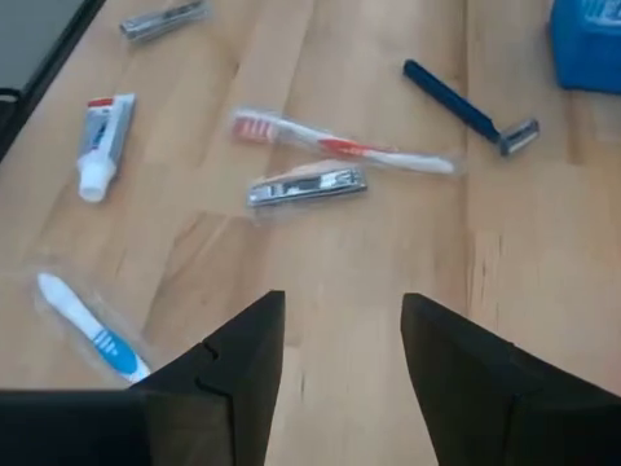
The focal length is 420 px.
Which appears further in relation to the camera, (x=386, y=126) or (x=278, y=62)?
(x=278, y=62)

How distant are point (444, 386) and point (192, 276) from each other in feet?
0.67

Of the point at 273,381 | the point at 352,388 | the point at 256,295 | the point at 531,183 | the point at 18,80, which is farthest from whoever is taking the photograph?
the point at 18,80

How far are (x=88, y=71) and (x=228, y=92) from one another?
0.402 ft

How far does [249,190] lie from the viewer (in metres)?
0.29

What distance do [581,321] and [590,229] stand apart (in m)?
0.06

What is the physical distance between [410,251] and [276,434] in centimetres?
13.1

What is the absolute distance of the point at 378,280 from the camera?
0.831 ft

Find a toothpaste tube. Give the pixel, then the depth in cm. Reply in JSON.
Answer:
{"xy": [104, 143], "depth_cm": 29.2}

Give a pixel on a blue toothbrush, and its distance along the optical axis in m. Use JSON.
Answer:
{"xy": [89, 322], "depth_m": 0.235}

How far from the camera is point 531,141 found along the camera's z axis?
0.30 metres

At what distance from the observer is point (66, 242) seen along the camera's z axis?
270mm

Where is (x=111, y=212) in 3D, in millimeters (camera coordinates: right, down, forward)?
(-133, -13, 280)

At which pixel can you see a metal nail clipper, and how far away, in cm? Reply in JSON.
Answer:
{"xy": [305, 190], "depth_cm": 27.5}

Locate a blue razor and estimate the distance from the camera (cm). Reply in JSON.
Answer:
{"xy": [470, 110], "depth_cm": 30.5}

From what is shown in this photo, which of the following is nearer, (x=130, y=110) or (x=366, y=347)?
(x=366, y=347)

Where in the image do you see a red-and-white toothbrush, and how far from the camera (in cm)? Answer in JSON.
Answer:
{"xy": [342, 146], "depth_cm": 29.7}

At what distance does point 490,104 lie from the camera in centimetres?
31.9

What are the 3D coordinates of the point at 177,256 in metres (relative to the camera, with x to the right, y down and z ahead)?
(-0.083, 0.015, 0.264)

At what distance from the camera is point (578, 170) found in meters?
0.29

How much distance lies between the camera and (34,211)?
28.2 cm

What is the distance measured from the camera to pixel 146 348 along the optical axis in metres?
0.24
